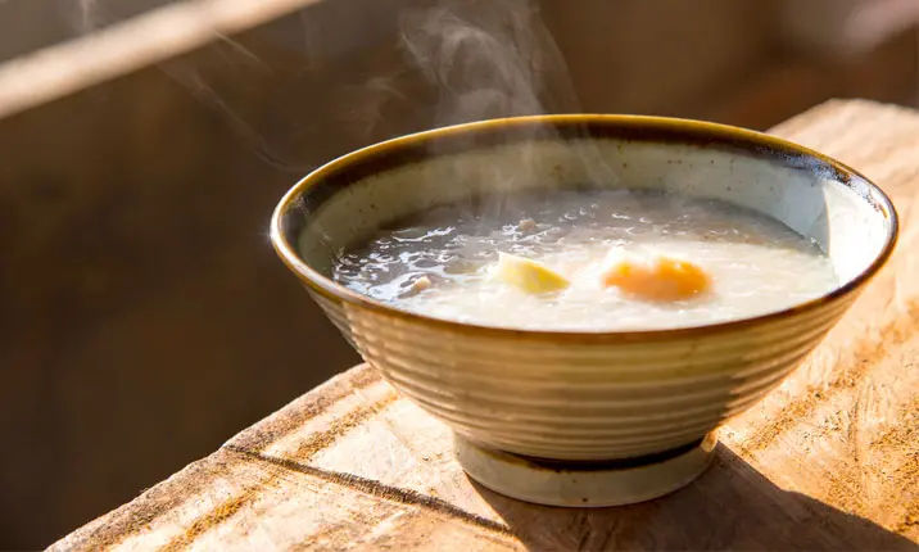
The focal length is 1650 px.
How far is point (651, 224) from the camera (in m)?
0.487
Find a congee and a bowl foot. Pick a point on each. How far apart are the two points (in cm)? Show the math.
Congee: pixel (587, 263), depth ~ 46.1 cm
Bowl foot: pixel (585, 475), depth ~ 41.1 cm
Offset across the image ~ 5.3 cm
Depth offset = 46.1 - 41.1 = 5.0 cm
Total distance = sqrt(offset across the image**2 + depth offset**2) = sqrt(5.3**2 + 5.0**2) = 7.3 cm
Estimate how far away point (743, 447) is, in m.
0.441
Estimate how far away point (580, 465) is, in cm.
41.0
